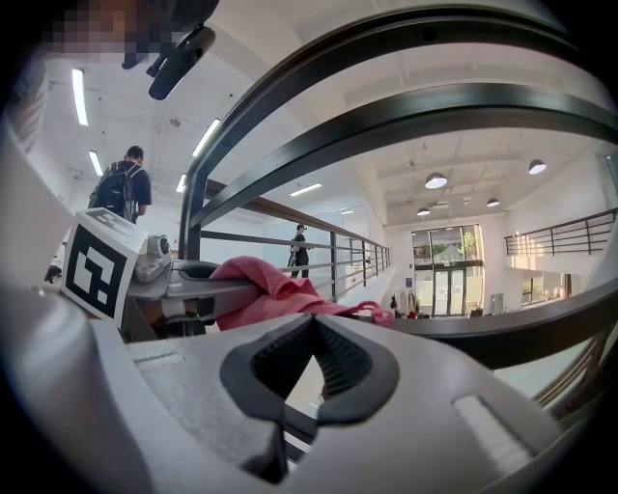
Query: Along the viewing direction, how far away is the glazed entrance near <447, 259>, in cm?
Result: 519.4 centimetres
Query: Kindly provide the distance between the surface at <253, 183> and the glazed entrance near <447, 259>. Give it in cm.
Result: 792.3 centimetres
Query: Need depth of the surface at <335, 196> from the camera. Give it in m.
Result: 4.788 metres
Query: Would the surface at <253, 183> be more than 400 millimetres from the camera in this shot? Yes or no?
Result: No
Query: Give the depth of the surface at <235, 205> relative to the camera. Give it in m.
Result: 0.237 metres
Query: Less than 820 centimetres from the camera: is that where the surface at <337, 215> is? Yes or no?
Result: Yes
